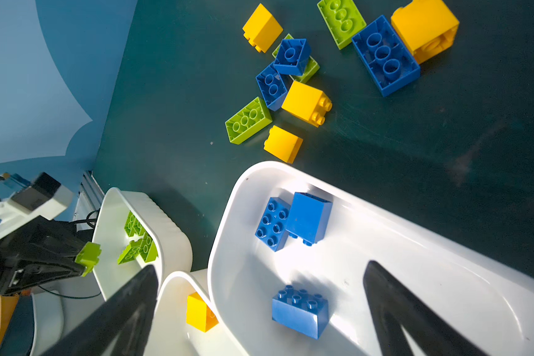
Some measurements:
1. Viewing this photo on a small screen that starts at the top and scrolls down, which of the blue brick near (391, 65) or the chunky yellow-orange plastic brick near (282, 143) comes into view first?
a. the blue brick
b. the chunky yellow-orange plastic brick
a
2. Scanning the photo from the right edge inward, does the chunky yellow-orange plastic brick near (282, 143) show up later than the blue brick near (391, 65)?
a. yes
b. no
a
3. Suppose the yellow brick near (424, 22) is dragged straight away from the chunky yellow-orange plastic brick near (282, 143). Which way does it move in the camera's view, left or right?
a. right
b. left
a
